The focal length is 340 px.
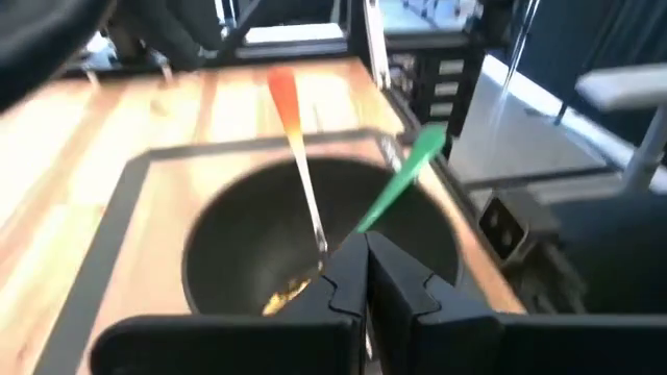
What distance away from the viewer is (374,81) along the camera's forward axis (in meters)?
0.519

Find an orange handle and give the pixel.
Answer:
[297, 156]

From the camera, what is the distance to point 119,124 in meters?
0.425

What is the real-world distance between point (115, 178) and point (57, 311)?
0.150 metres

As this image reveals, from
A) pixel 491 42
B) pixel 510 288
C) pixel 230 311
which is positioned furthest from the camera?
pixel 491 42

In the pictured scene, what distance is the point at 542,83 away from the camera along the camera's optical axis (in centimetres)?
223.2

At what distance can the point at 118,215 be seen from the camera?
307 millimetres

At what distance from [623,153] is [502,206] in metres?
2.054

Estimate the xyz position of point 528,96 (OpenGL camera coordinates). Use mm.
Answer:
(1337, 661, -2322)

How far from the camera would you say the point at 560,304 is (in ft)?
0.749

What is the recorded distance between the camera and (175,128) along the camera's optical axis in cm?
41.9

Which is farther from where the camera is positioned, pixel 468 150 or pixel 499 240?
pixel 468 150

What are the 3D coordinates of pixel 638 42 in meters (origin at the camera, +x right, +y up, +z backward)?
(1.478, 0.731, -1.635)

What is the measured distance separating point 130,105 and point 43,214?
0.209 m

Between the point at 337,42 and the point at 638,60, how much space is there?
6.102 feet

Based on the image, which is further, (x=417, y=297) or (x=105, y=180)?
(x=105, y=180)

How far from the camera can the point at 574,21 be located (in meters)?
1.924

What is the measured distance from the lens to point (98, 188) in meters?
0.334
